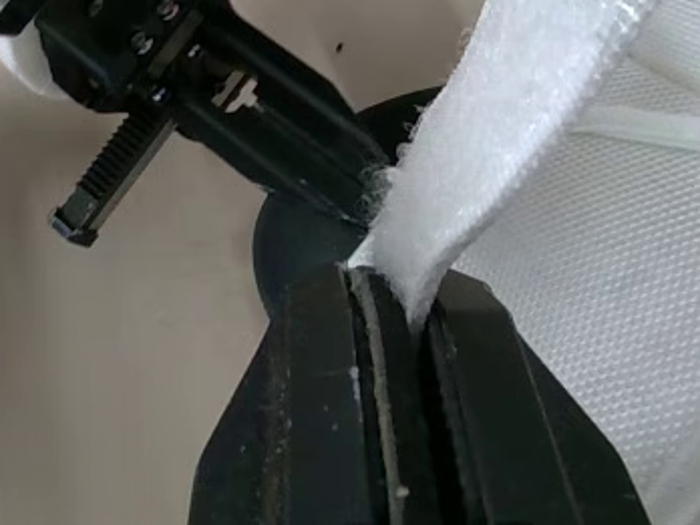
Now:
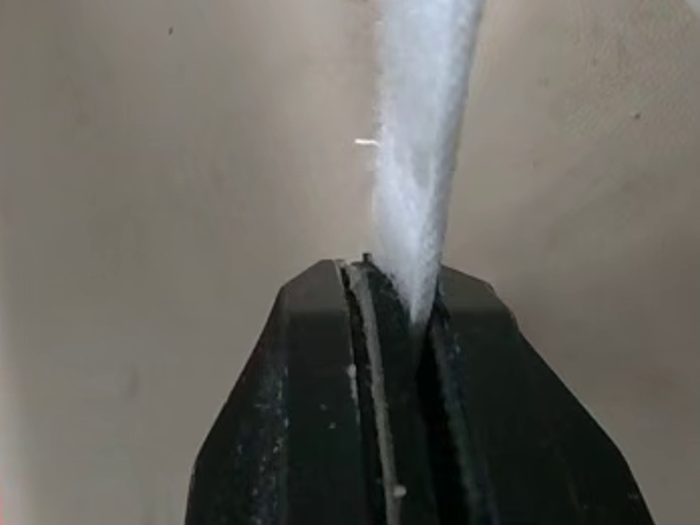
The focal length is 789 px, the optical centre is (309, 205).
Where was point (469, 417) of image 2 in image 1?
on the gripper
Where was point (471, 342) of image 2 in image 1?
on the gripper
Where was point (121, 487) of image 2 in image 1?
out of view
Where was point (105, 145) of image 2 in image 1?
out of view
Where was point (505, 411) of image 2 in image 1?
on the gripper
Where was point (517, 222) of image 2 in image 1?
out of view
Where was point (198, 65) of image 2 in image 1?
out of view
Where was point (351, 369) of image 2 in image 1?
on the gripper
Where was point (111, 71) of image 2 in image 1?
out of view
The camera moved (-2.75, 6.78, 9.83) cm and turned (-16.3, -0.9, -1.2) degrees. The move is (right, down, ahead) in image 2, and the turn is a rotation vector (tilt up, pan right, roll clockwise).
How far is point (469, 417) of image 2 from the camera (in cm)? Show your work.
In image 1: it moves with the camera, so can't triangulate
Depth ≈ 6.4 cm
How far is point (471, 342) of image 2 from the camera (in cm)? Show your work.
In image 1: it moves with the camera, so can't triangulate
Depth ≈ 7.8 cm
